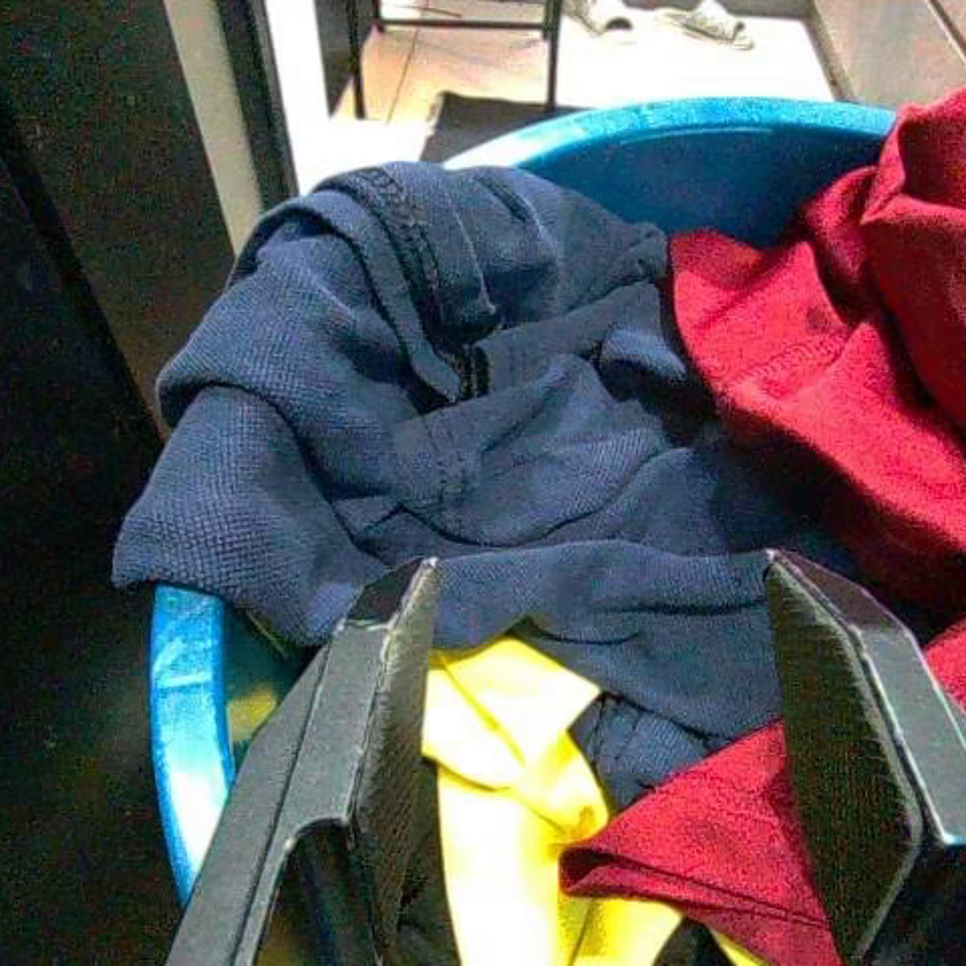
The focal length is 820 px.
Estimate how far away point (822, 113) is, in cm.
25.2
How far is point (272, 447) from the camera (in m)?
0.171
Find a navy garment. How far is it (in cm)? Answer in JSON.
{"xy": [437, 367], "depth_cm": 22.7}
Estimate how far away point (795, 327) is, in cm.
22.2
